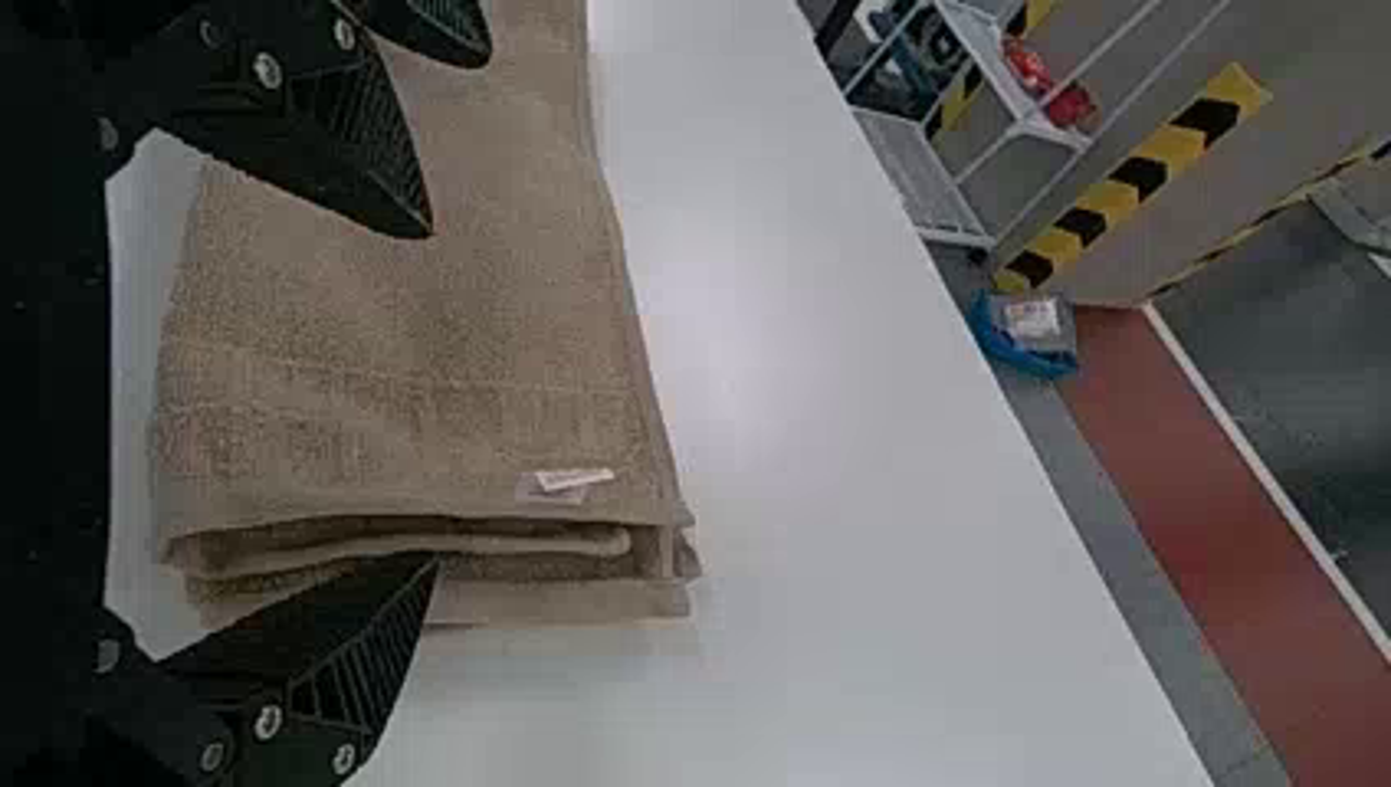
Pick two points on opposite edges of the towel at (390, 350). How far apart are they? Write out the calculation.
True size: about 17.6 cm
Edge pixels: (158, 399), (630, 301)
Size in the image = sqrt((630 - 158)^2 + (399 - 301)^2) = 482 px
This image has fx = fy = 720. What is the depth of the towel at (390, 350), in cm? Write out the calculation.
Distance = focal length * true size / size in the image = 720 * 17.6 / 482 = 26.3 cm
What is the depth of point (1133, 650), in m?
0.381
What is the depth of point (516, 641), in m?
0.250
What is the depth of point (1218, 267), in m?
3.441
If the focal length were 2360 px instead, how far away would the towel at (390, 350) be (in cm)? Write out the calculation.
Distance = focal length * true size / size in the image = 2360 * 17.6 / 482 = 86.2 cm
